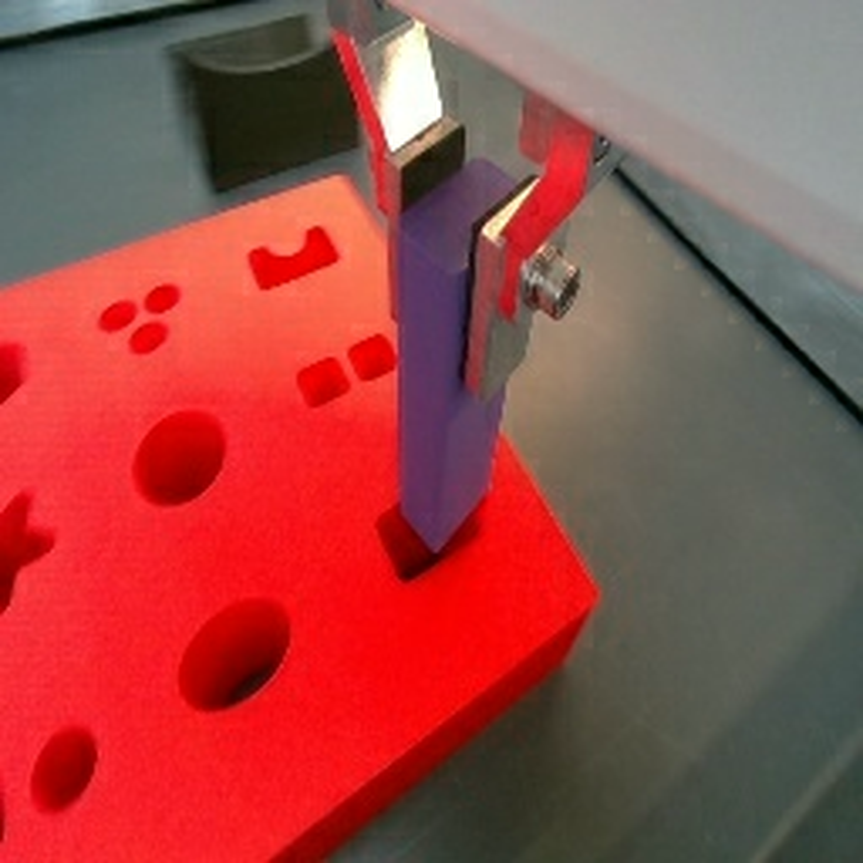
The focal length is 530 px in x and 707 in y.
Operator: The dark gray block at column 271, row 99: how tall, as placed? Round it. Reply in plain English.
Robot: I'd say 7 cm.
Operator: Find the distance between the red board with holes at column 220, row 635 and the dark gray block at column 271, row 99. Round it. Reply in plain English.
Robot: The distance is about 29 cm.
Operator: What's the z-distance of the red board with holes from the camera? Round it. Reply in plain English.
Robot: It's about 19 cm away.
